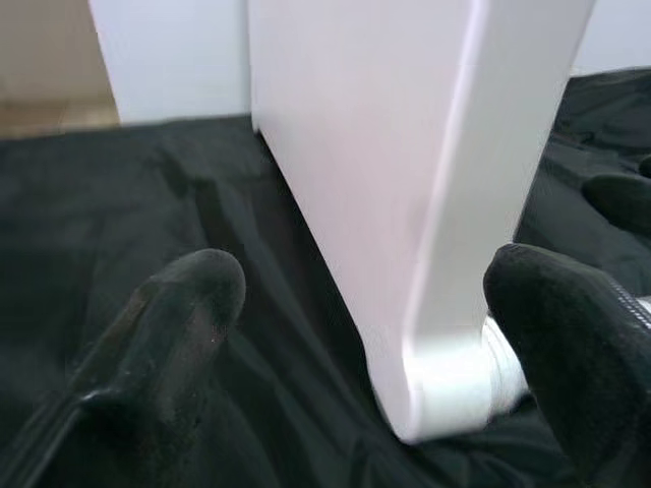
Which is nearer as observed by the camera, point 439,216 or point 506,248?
point 506,248

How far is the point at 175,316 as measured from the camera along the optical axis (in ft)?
0.227

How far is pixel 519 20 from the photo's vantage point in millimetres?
116

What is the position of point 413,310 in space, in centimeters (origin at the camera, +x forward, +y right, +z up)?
(17.2, 3.4, -2.9)

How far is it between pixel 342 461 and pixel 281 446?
33 millimetres

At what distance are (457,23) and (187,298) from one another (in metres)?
0.111

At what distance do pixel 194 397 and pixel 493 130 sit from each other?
0.373 ft

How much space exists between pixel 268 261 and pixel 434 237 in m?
0.215

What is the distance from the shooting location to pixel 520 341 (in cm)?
8.7

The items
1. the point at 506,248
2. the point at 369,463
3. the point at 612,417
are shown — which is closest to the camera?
the point at 612,417

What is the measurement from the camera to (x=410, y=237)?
0.543 feet

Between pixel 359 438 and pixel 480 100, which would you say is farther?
pixel 359 438

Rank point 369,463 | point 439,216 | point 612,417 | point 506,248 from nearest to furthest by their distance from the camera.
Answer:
point 612,417
point 506,248
point 439,216
point 369,463

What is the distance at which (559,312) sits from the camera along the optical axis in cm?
7.4

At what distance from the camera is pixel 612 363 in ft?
0.202

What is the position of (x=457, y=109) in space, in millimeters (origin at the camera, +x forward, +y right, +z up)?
(129, 40, 41)

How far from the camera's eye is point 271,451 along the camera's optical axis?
214mm

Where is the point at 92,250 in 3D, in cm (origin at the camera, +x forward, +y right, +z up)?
(34.9, -20.2, -0.8)

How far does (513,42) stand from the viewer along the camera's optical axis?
0.120 metres

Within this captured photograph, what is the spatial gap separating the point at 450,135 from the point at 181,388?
0.350ft

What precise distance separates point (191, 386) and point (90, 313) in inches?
10.84

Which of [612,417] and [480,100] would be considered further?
[480,100]

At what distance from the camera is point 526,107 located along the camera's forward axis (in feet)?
0.420
